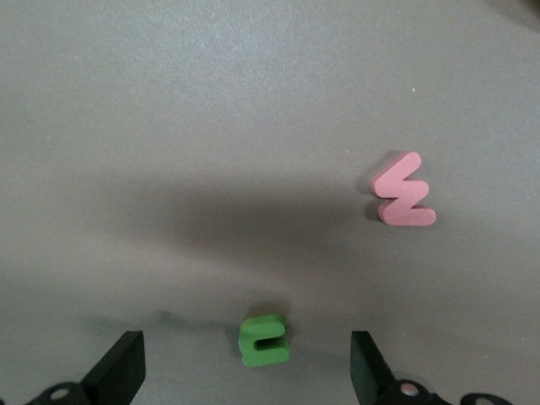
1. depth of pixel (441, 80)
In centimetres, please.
15.6 centimetres
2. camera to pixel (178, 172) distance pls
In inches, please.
6.3 inches
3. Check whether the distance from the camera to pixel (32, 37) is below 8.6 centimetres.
no
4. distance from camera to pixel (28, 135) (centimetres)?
15.5 centimetres
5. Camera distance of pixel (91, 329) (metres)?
0.176 metres
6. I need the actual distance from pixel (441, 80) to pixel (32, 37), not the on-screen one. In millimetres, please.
178 millimetres
